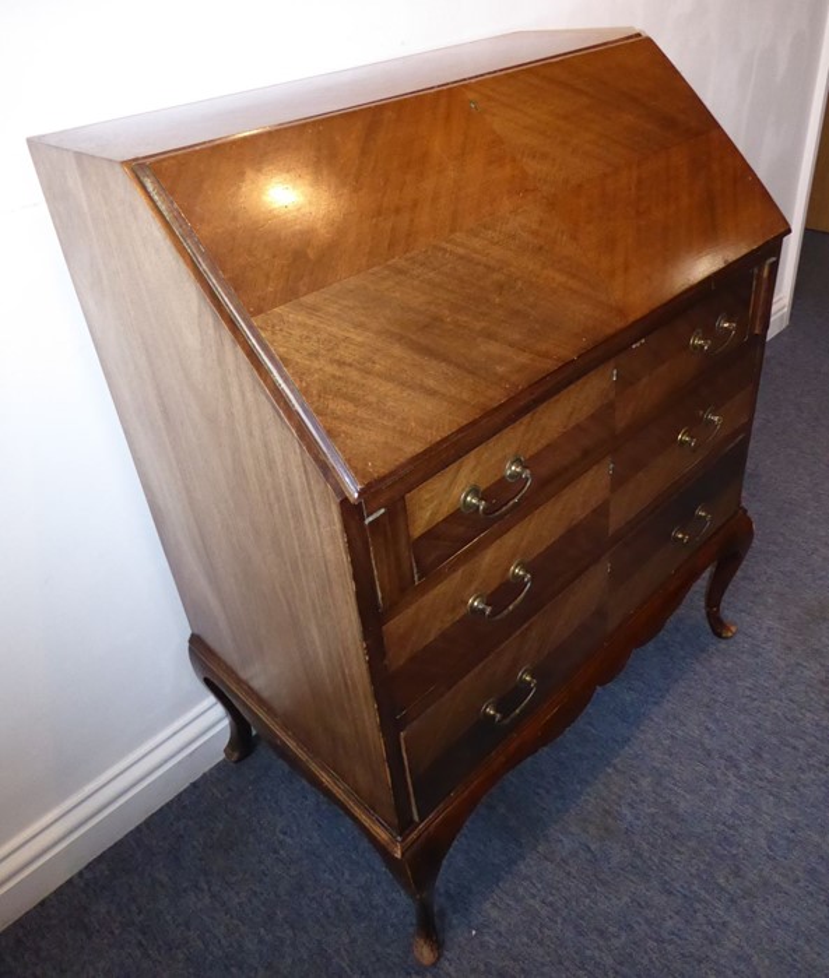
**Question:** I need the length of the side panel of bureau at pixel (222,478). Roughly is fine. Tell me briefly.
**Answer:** Taking its longest dimension, the side panel of bureau at pixel (222,478) measures about 73 cm.

